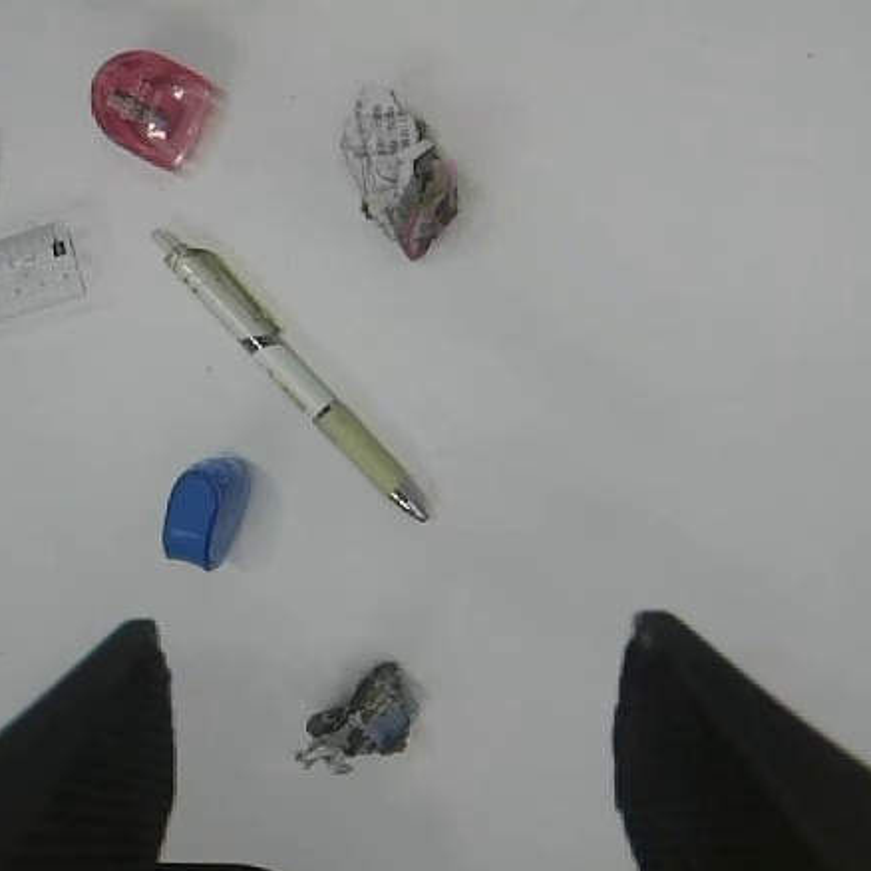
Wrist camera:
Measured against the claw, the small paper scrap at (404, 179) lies right.
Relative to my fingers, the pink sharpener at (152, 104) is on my left.
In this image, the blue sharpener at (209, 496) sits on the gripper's left.
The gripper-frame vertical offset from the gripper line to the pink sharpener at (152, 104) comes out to 0.037 m up.
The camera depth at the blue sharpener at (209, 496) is 0.339 m.
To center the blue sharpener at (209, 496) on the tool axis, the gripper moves 0.058 m left and 0.085 m down.
